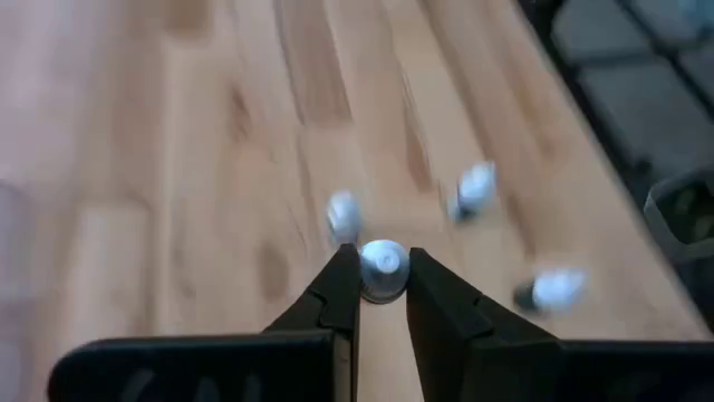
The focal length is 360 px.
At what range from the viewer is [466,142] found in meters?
0.263

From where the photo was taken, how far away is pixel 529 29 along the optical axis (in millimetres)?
327

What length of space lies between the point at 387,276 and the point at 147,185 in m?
0.195

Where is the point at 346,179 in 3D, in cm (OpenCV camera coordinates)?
(-0.9, -1.7, 24.1)

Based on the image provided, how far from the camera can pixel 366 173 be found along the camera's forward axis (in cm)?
24.4

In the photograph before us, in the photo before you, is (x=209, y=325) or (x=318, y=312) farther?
(x=209, y=325)

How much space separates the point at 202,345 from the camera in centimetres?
3.5

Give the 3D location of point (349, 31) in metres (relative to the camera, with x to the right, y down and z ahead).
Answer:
(-0.009, -0.146, 0.305)

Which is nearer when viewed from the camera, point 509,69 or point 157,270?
point 157,270

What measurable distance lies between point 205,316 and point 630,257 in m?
0.264

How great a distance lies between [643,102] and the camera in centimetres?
152.6

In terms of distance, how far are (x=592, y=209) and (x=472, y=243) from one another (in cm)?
9.4

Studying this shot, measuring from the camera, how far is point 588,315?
0.700 feet

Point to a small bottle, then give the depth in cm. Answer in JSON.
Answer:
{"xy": [383, 268], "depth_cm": 9.5}

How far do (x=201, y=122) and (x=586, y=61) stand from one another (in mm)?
1866

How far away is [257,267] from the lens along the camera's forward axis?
0.210 metres

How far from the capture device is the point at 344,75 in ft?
0.925

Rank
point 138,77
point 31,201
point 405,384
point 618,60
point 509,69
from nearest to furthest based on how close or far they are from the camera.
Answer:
point 405,384
point 31,201
point 138,77
point 509,69
point 618,60
